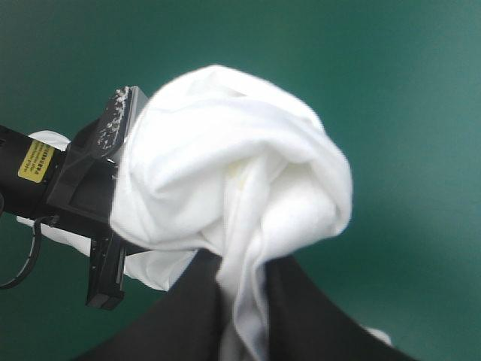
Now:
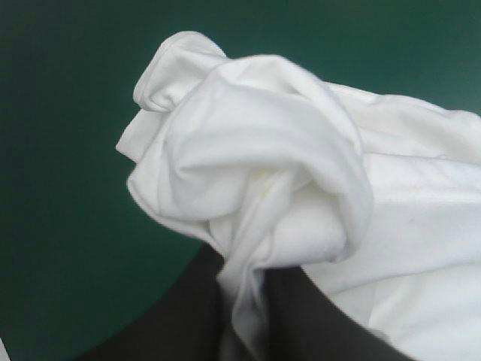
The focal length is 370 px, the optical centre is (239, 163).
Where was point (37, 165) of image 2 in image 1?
out of view
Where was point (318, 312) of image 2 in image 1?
on the gripper
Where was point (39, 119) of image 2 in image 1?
out of view
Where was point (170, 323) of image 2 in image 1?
on the gripper
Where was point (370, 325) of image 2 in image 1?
[172, 277]
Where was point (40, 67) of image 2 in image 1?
out of view
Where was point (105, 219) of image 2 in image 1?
[28, 286]
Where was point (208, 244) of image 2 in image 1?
on the gripper
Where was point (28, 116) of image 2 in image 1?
out of view
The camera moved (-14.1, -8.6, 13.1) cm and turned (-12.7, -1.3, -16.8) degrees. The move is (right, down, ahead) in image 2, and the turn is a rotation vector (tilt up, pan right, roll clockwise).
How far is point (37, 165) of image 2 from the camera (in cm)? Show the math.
Match in image 1: out of view, so can't triangulate
Depth by eye ≈ 40.6 cm
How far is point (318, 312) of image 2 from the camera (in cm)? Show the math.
Match in image 1: it moves with the camera, so can't triangulate
Depth by eye ≈ 7.6 cm
